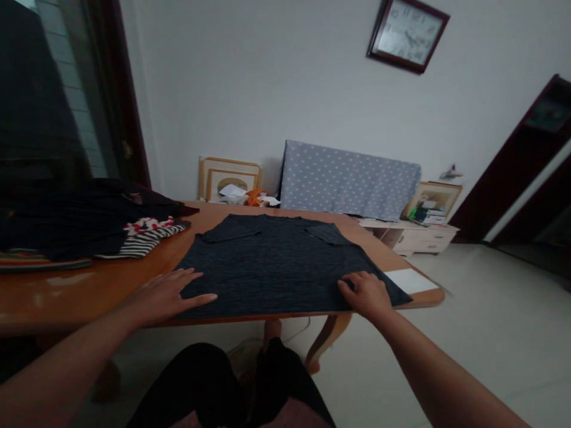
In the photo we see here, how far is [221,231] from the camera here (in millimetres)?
708

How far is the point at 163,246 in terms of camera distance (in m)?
0.585

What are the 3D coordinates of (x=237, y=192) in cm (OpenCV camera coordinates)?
(-40.1, -25.0, 170.3)

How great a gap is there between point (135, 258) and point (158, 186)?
143.7 centimetres

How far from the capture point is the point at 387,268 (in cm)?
56.2

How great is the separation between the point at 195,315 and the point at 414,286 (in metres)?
0.529

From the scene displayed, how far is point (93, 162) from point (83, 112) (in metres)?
0.367

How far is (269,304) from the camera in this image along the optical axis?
39.0 cm

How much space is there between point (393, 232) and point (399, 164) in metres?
0.902

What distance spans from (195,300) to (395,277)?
0.514 meters

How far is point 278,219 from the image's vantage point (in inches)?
35.15

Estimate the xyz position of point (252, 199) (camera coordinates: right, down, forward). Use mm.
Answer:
(-261, -157, 1601)

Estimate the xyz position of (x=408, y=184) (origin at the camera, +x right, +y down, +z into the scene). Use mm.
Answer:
(1229, -394, 1768)

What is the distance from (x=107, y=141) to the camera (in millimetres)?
1357

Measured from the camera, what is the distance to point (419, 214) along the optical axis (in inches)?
80.54

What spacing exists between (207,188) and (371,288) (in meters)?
1.719

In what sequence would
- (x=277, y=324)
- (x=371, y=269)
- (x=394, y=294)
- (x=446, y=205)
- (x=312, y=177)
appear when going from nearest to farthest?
1. (x=394, y=294)
2. (x=371, y=269)
3. (x=277, y=324)
4. (x=312, y=177)
5. (x=446, y=205)

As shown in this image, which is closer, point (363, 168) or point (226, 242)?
point (226, 242)

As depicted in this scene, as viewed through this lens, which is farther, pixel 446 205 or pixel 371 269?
pixel 446 205

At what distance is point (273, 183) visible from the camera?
64.96 inches

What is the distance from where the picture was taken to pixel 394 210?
191.7 centimetres

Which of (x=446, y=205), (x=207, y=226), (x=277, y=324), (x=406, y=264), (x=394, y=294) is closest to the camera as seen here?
(x=394, y=294)

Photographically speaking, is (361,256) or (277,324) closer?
(361,256)
